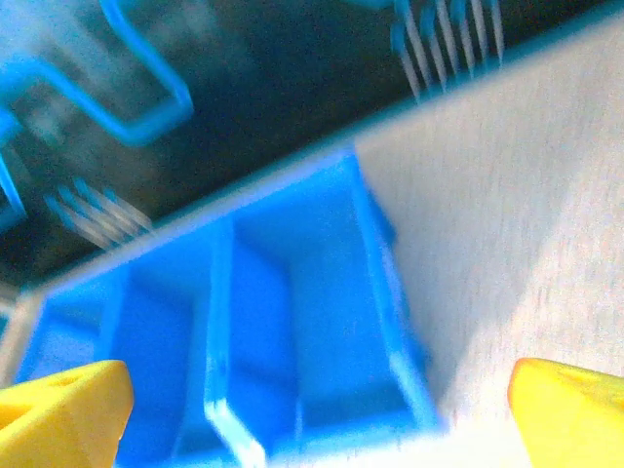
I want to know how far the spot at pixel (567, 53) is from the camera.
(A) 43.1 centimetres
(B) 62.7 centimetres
A
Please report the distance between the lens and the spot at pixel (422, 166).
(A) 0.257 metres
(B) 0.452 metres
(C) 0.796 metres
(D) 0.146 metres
B
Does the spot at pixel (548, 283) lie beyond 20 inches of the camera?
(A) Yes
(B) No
B
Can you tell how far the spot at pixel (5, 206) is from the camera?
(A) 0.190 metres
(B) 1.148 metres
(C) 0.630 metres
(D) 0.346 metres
C
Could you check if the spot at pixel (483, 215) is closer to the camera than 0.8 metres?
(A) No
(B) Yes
B
